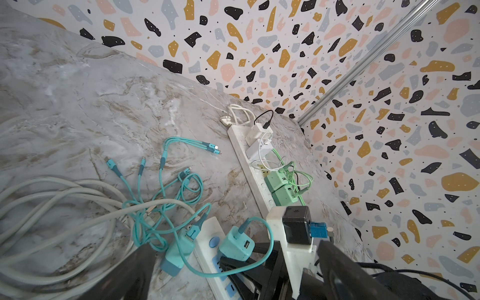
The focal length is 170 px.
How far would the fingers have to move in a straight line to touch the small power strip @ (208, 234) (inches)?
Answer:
My estimate: 7.9 inches.
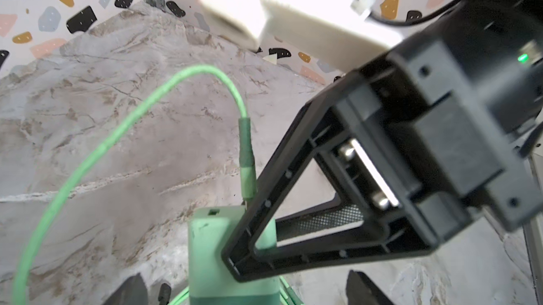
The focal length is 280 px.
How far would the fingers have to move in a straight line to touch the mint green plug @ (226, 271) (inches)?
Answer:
My estimate: 1.1 inches.
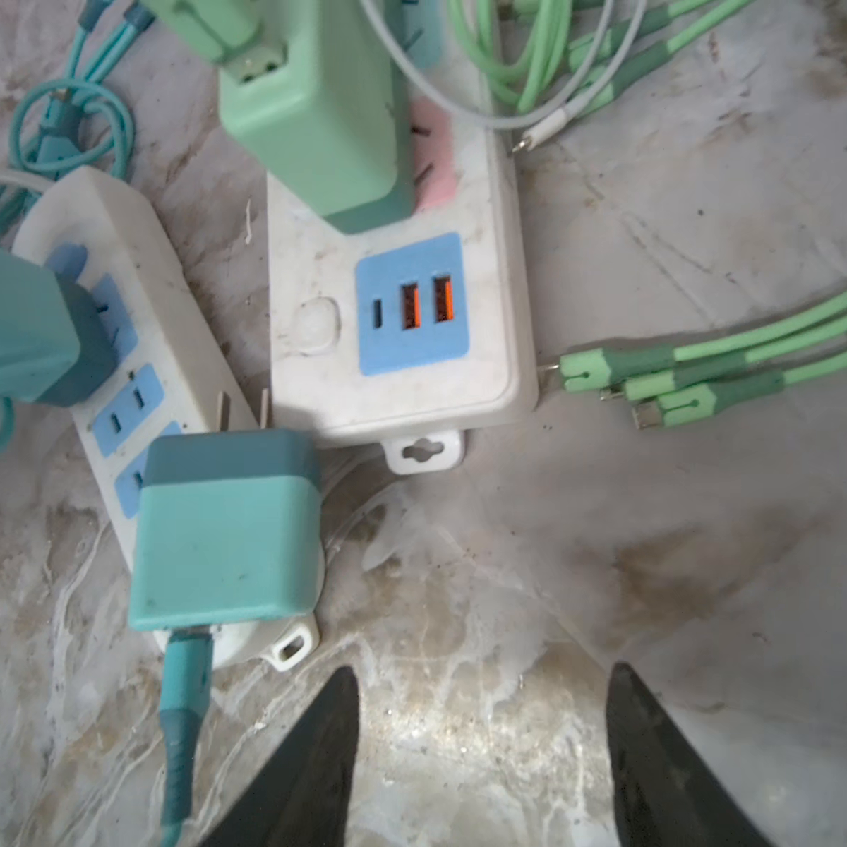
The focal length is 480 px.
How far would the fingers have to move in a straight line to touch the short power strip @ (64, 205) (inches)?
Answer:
My estimate: 9.2 inches.
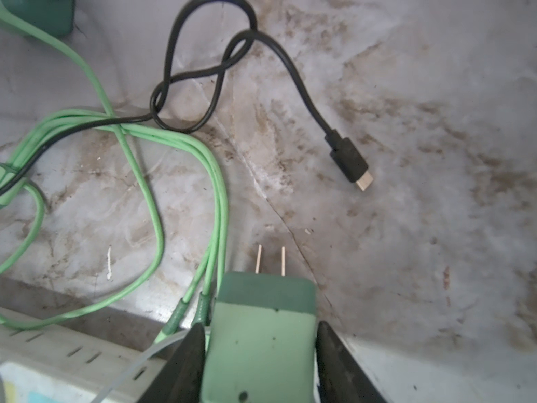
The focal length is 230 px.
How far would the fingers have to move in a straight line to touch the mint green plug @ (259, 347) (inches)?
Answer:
My estimate: 0.5 inches.
